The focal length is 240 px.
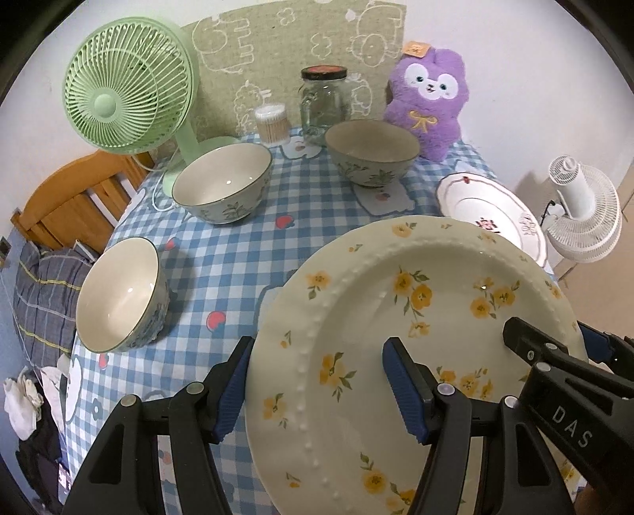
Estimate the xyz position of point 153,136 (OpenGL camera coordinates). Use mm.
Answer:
(-216, 183, -223)

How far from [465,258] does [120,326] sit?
1.074 feet

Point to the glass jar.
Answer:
(325, 103)

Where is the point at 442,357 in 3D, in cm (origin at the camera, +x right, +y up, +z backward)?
(6.9, -4.6, -12.1)

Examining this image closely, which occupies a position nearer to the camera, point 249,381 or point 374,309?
point 249,381

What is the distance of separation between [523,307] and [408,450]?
0.112 m

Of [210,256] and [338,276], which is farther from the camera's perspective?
[210,256]

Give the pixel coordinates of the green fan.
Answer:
(126,95)

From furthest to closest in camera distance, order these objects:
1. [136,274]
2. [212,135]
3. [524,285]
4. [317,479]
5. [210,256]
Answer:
1. [212,135]
2. [210,256]
3. [136,274]
4. [524,285]
5. [317,479]

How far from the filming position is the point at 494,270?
12.7 centimetres

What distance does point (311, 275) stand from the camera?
0.124 m

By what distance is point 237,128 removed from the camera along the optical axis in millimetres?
412

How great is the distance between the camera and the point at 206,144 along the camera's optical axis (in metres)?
0.390

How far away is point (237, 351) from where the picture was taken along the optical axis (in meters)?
0.098

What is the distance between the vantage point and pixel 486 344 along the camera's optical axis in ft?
0.392

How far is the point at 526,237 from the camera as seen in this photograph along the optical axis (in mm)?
245

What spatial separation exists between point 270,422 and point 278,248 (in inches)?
8.23

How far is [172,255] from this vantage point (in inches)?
10.81

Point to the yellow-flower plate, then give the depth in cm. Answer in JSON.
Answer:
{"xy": [396, 317], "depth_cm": 13.2}

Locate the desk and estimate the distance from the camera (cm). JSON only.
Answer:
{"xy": [222, 253], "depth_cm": 27.2}

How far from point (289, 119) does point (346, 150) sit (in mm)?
195
